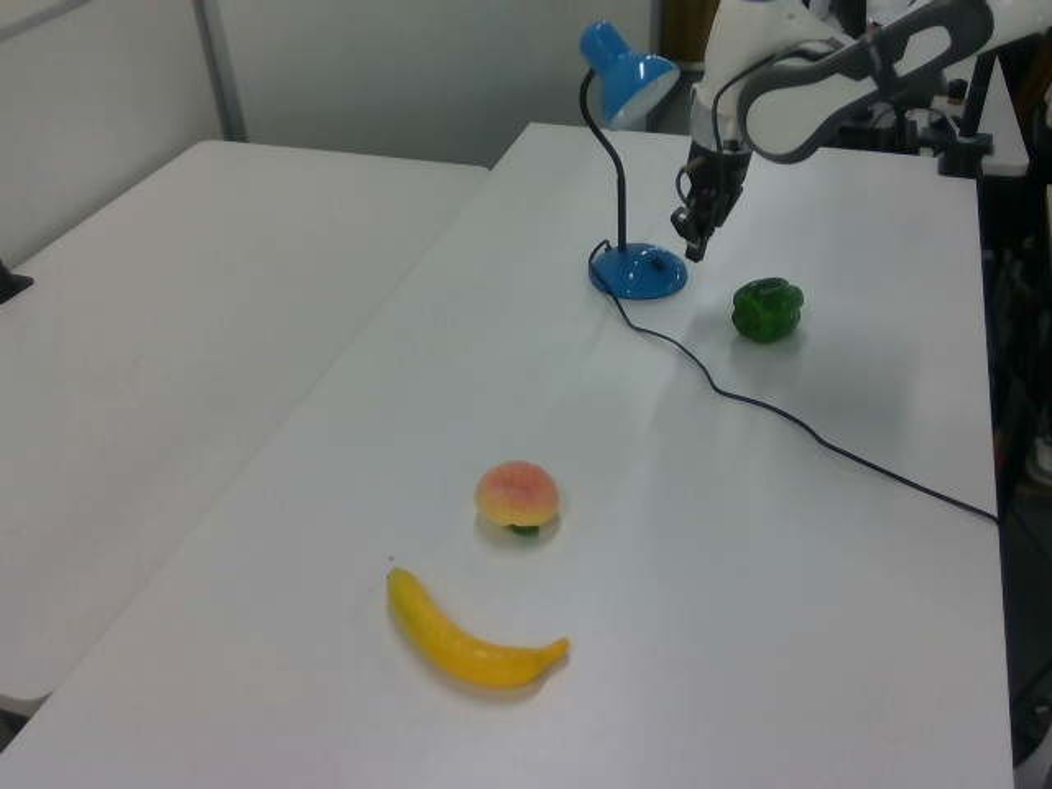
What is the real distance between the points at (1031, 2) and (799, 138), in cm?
23.1
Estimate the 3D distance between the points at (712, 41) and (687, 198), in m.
0.194
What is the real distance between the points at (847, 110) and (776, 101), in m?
0.069
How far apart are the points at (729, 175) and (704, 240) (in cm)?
11.9
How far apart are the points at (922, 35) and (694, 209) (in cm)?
37.5
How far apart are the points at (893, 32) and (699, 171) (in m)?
0.310
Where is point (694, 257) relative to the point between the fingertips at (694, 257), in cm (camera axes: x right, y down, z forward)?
-0.3, 0.2, -1.6
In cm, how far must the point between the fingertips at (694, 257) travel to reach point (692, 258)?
1.7
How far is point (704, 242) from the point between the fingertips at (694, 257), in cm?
3.3
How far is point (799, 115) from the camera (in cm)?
100.2
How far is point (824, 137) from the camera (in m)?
1.015
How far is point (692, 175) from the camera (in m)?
1.216
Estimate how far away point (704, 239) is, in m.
1.292
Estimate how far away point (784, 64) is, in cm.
102.4
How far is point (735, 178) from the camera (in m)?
1.204
